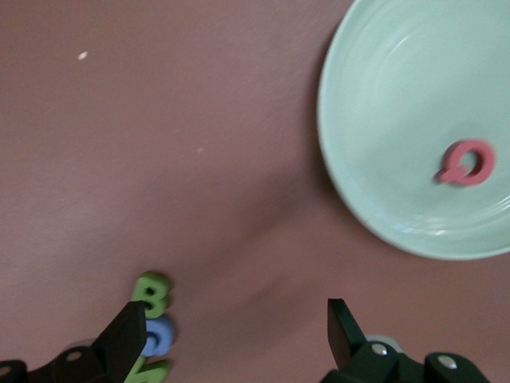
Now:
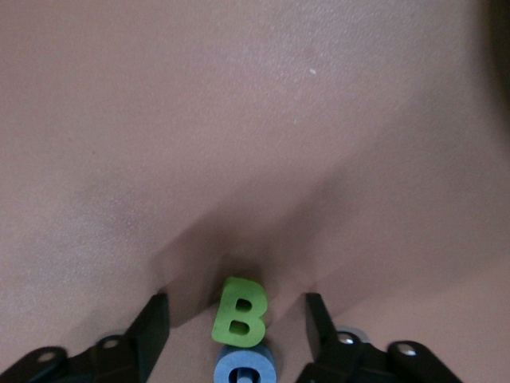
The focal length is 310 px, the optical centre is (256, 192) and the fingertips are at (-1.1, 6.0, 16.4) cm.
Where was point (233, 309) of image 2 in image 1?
[142, 294]
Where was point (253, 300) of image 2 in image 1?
[155, 289]
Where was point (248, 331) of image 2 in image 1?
[152, 308]
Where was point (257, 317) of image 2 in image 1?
[158, 300]
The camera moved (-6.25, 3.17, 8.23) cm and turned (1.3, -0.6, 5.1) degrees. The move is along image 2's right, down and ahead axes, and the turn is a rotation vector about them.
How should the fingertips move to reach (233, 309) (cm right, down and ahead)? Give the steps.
Match in image 1: (142, 294)
Lens distortion: small
With the camera's turn undone = (142, 294) rotated by (-1.3, 0.6, -5.1) degrees = (155, 311)
Shift in x = 155 - 233 = -78 px
Pixels from centre = 155 - 256 = -101 px
Depth = (focal length * move right - pixels from centre * move ahead) / shift = (310 * (-6.25) - (-101) * 8.23) / (-78) = (-1937.5 - (-831.23)) / (-78) = -1106.27 / (-78) = 14.2 cm
Right of the camera = (x - centre x) * depth / focal length = (233 - 256) * 14.2 / 310 = -1.1 cm
Down from the camera = (y - centre y) * depth / focal length = (309 - 192) * 14.2 / 310 = 5.4 cm
Offset = (right, down, depth) - fingertips = (-1.1, 5.4, 14.2) - (-1.1, 6.0, 16.4) = (0.0, -0.6, -2.2) cm
Between the fingers? yes
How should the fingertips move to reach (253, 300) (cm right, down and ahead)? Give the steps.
Match in image 1: (155, 289)
Lens distortion: small
With the camera's turn undone = (155, 289) rotated by (-1.3, 0.6, -5.1) degrees = (167, 305)
Shift in x = 167 - 253 = -86 px
Pixels from centre = 167 - 256 = -89 px
Depth = (focal length * move right - pixels from centre * move ahead) / shift = (310 * (-6.25) - (-89) * 8.23) / (-86) = (-1937.5 - (-732.47)) / (-86) = -1205.03 / (-86) = 14.0 cm
Right of the camera = (x - centre x) * depth / focal length = (253 - 256) * 14.0 / 310 = -0.1 cm
Down from the camera = (y - centre y) * depth / focal length = (300 - 192) * 14.0 / 310 = 4.9 cm
Offset = (right, down, depth) - fingertips = (-0.1, 4.9, 14.0) - (-1.1, 6.0, 16.4) = (1.0, -1.1, -2.4) cm
Between the fingers? maybe
